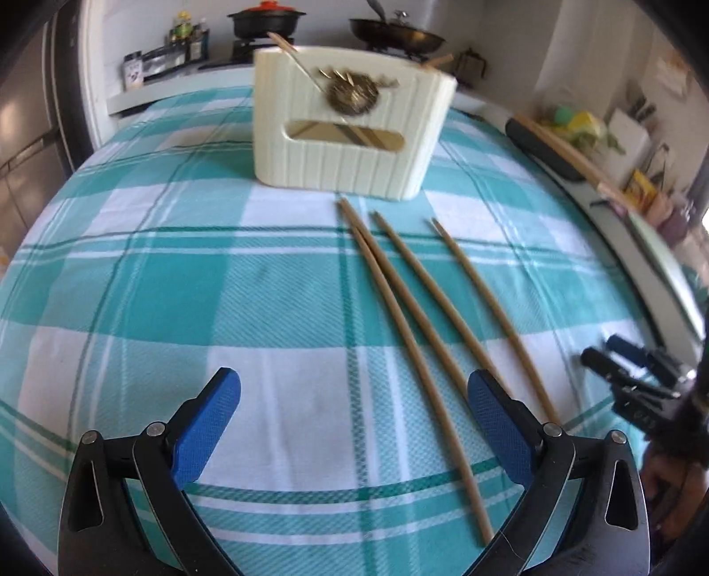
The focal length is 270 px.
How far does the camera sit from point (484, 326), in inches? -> I'd estimate 6.8 in.
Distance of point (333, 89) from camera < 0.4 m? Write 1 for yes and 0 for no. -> 1
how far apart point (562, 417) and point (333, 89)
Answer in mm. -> My estimate is 287 mm.
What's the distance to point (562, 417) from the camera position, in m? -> Maybe 0.136 m.
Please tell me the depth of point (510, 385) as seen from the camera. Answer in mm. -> Somewhere near 148 mm.
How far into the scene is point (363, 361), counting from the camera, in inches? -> Around 5.7 in.
